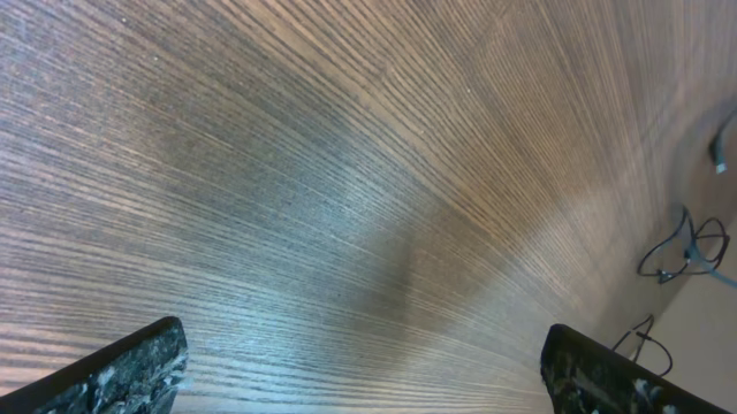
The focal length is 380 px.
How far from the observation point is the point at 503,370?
0.390 m

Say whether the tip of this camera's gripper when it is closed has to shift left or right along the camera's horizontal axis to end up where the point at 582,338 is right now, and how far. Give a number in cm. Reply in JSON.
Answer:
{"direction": "right", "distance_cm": 4.8}

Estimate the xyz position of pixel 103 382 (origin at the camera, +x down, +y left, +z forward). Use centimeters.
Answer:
(3.1, 4.8, 6.6)

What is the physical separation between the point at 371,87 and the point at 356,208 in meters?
0.056

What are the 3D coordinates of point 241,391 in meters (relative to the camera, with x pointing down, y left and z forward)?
(0.092, 0.065, 0.187)

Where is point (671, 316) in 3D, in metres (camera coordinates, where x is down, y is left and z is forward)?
(0.235, -0.652, 0.797)

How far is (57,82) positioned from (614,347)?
0.822 metres

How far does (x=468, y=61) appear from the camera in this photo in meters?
0.177

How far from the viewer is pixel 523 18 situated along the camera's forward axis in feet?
0.607

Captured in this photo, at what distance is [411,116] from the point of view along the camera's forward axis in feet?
0.564

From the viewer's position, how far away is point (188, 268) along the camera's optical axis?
0.467ft

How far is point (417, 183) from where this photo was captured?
193 mm

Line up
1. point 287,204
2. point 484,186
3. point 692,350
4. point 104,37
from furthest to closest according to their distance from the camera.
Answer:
1. point 692,350
2. point 484,186
3. point 287,204
4. point 104,37

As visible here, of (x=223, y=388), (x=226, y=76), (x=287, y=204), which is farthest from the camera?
(x=223, y=388)

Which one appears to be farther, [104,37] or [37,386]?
[104,37]

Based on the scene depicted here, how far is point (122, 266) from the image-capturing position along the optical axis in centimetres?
12.8

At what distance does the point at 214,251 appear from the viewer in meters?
0.145

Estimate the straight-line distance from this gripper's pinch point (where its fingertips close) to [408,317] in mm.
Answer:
154

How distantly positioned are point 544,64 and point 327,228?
153mm

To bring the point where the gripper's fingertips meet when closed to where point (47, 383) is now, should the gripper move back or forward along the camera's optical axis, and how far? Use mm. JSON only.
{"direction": "back", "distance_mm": 35}

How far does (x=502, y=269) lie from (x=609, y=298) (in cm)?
31.6

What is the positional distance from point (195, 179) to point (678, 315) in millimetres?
1010

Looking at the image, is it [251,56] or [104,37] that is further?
[251,56]

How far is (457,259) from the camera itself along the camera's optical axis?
0.804 feet

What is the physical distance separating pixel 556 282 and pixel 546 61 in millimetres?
236

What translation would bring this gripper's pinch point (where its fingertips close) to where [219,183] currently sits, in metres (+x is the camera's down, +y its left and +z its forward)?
(-0.043, 0.053, 0.040)

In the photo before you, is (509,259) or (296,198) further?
(509,259)
